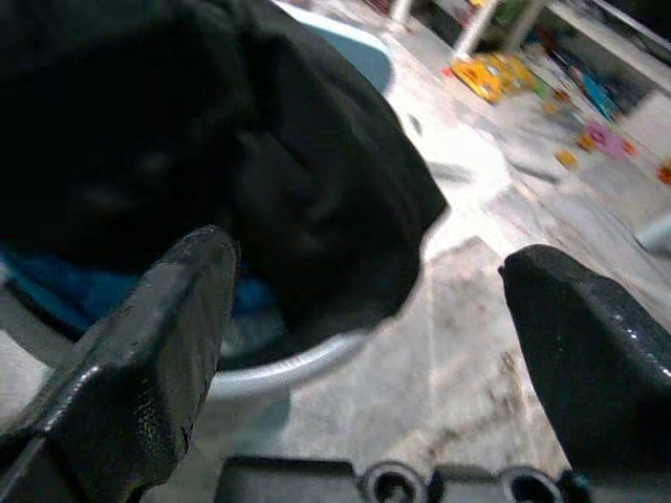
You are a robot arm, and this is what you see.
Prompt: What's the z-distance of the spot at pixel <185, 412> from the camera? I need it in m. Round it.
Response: It's roughly 0.07 m from the lens.

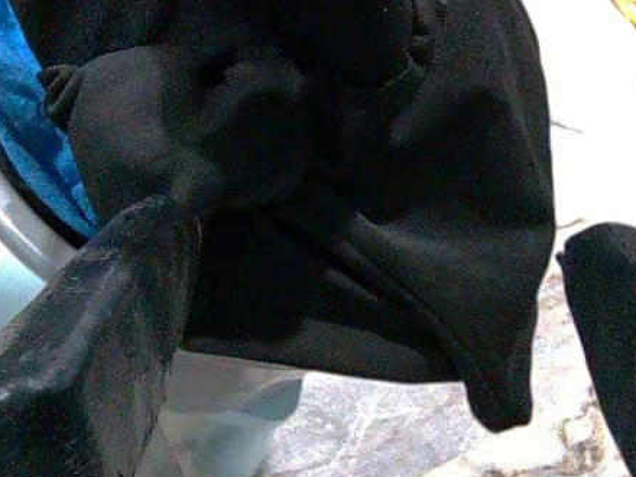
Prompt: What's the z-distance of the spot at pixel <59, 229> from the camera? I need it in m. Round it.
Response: It's roughly 0.26 m from the lens.

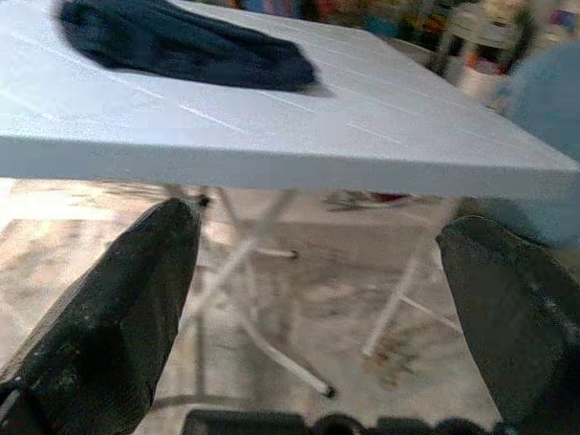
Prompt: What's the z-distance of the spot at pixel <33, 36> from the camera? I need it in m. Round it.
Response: It's roughly 0.51 m from the lens.

